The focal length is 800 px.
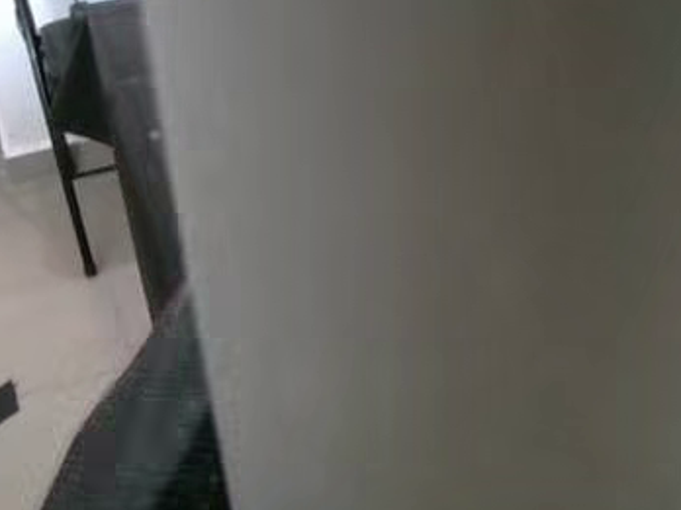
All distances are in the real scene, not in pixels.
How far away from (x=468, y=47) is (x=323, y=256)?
0.018m

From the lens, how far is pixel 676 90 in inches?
1.80

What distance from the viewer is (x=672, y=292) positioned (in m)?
0.053

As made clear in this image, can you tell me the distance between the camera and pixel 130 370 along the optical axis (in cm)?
7.5

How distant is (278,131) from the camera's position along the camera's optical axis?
53mm

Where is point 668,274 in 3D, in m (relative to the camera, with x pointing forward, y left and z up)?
(0.052, -0.022, -0.001)

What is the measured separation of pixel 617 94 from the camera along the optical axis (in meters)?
0.046

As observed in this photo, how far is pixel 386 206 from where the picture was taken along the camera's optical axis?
5.2 cm

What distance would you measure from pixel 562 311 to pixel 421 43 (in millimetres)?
21

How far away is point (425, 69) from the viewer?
4.7 cm

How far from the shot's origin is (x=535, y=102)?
0.047m

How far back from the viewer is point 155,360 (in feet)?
0.239

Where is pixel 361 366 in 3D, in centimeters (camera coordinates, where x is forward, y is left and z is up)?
(5.9, -0.1, -0.8)

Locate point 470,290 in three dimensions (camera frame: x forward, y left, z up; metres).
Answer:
(0.054, -0.009, -0.002)
